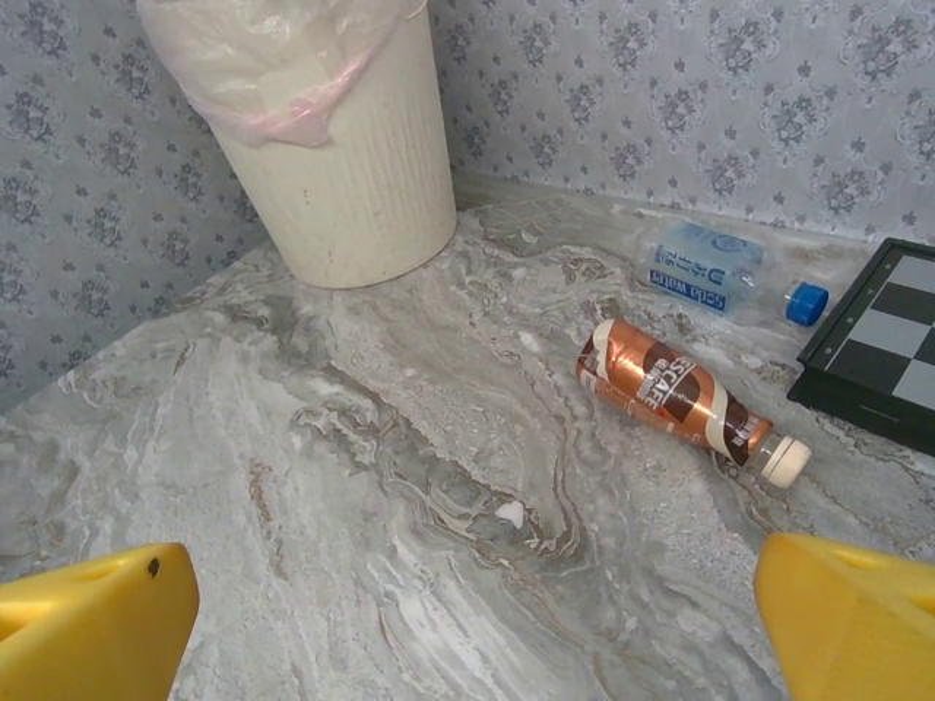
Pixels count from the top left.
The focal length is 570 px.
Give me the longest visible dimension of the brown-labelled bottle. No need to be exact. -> ~16 cm
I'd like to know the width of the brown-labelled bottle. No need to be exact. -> ~5 cm
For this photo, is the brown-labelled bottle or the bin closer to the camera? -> the brown-labelled bottle
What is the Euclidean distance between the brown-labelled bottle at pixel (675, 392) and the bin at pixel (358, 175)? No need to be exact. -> ~36 cm
